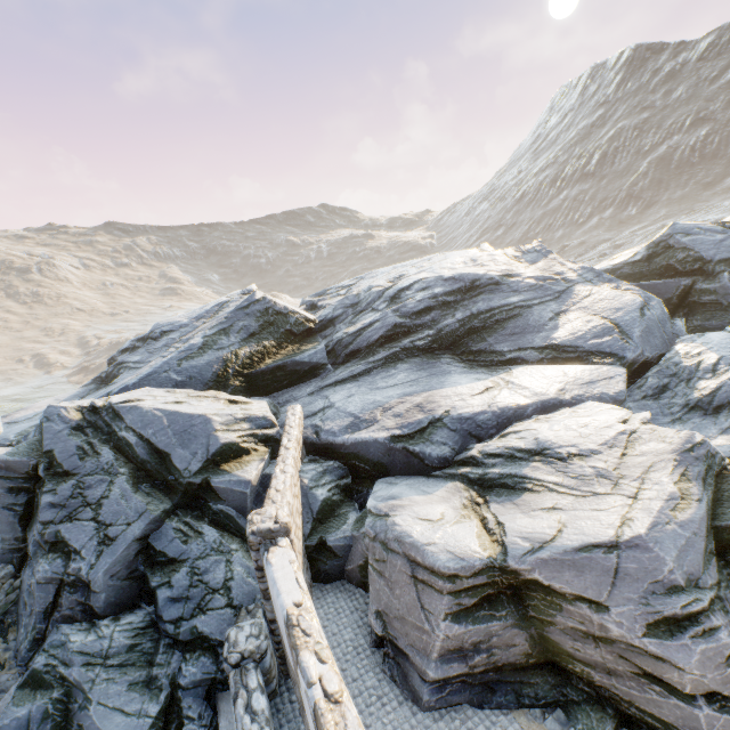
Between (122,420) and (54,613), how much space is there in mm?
4080

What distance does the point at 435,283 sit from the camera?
16.6 metres

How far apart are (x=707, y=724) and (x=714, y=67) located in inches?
4279

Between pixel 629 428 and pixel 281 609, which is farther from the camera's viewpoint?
pixel 629 428

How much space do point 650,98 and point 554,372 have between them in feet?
334

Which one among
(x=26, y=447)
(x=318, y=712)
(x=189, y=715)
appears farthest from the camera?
(x=26, y=447)

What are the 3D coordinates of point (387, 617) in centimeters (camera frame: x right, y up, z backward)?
(42, -482, -696)

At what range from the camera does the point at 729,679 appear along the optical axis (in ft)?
15.0

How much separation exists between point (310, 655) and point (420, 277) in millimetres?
15414

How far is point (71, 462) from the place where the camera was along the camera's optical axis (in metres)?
8.51

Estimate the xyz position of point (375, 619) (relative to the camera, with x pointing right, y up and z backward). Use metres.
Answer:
(0.21, -4.97, -7.11)

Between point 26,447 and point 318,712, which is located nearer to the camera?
point 318,712

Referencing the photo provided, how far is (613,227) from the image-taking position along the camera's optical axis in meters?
65.8

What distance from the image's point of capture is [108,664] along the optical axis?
6605 mm

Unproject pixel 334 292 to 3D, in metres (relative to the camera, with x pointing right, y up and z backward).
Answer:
(-1.82, 4.36, -21.95)

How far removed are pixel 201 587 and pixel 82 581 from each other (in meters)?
2.27

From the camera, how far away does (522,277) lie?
16125 mm

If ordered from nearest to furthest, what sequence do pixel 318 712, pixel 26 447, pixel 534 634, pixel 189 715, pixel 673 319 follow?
pixel 318 712 < pixel 534 634 < pixel 189 715 < pixel 26 447 < pixel 673 319

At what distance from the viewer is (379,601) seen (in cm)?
716

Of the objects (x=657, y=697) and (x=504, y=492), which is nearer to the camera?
(x=657, y=697)

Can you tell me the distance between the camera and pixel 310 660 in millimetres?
4199

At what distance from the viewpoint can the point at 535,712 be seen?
588 cm

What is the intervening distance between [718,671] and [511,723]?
304 cm
